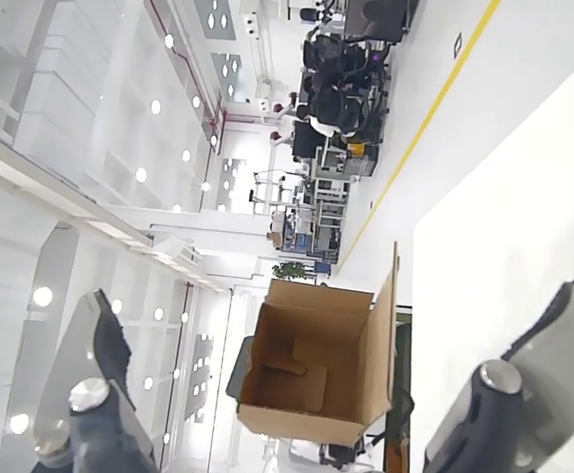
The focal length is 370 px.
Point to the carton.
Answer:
(309, 366)

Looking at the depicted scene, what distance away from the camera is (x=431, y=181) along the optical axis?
223.2cm

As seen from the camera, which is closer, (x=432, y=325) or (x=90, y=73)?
(x=432, y=325)

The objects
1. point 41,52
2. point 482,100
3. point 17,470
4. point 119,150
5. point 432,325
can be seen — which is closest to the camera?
point 432,325

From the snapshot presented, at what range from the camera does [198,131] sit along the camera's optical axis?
7187 mm

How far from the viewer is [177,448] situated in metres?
6.28

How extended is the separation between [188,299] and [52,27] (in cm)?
452.5

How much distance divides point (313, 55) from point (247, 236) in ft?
9.22

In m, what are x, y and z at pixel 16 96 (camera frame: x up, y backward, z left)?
(1.602, -4.270, 3.075)

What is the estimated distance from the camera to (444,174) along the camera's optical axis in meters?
2.04

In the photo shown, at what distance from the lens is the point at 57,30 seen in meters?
4.50

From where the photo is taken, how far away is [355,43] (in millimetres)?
3343

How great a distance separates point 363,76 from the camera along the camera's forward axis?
3396 millimetres

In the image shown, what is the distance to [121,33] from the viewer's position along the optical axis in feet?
17.36

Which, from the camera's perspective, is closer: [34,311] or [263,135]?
[34,311]

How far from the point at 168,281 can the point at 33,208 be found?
2.59 m

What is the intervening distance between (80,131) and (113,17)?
1.69 meters

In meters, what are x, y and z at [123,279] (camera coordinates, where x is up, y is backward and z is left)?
(-0.641, -5.710, 2.526)
